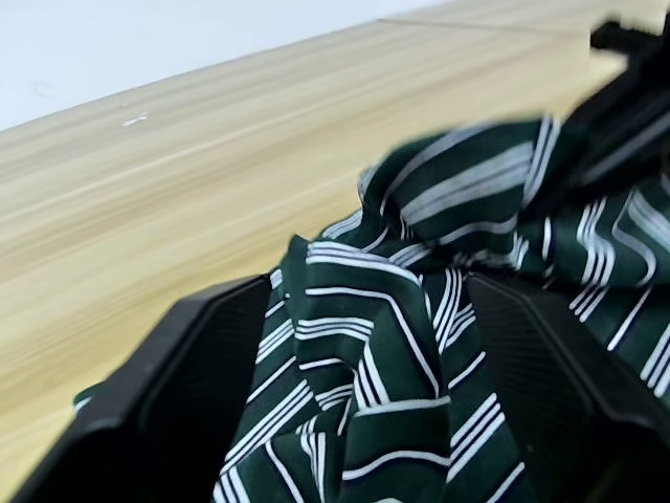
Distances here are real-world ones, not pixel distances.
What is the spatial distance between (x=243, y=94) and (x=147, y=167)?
0.698ft

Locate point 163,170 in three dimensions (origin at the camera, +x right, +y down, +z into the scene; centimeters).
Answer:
(-18.7, -10.1, 32.8)

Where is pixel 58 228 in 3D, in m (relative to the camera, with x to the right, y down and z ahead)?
(-0.252, -0.035, 0.278)

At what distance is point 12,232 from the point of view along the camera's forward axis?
282 mm

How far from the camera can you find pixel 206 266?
8.76 inches

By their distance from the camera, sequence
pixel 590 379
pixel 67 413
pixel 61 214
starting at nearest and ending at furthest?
pixel 590 379
pixel 67 413
pixel 61 214

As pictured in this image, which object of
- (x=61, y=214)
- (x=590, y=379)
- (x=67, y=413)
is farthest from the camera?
(x=61, y=214)

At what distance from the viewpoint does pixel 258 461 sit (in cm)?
12.8

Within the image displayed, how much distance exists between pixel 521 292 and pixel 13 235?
15.58 inches

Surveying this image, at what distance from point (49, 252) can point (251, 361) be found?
0.275 metres

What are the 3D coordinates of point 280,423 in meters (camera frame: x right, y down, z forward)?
(-0.028, 0.068, 0.138)

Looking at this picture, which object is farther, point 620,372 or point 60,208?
point 60,208

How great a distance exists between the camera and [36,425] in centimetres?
15.7

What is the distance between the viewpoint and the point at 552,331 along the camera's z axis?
60mm

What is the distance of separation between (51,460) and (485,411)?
0.131 m

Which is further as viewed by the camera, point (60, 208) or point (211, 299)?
point (60, 208)

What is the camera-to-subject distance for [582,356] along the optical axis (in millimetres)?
55

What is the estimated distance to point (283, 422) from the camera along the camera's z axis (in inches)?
5.43

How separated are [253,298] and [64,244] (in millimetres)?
271

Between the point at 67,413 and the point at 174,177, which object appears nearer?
the point at 67,413

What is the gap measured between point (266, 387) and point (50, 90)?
27.25 inches

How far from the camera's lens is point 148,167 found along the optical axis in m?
0.338

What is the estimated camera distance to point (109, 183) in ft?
1.057
